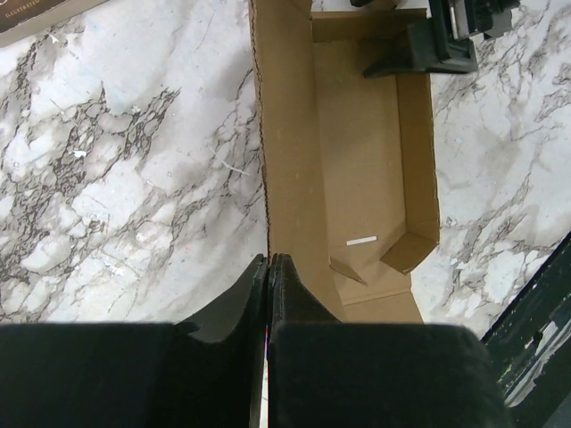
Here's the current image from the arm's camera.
Relative to point 175,95, how far back does point 537,251 sit? Round it. Write numbers in words.
three inches
Is it the case that point 445,94 is closer to the camera than point 169,78? Write 1 for yes and 0 for no.
0
Of point 283,403 and point 54,318, is the latter farther from the camera? Write 1 for yes and 0 for no.
1
Are the camera and point 368,143 separated by more than 17 inches? Write 1 for yes and 0 for no.
0
Quick check: how far is point 445,94 from point 175,95? Round it. Write numbers in words.
ten inches
Q: distance between point 169,78 and point 54,318? Round it. Write numbers in words.
eight inches
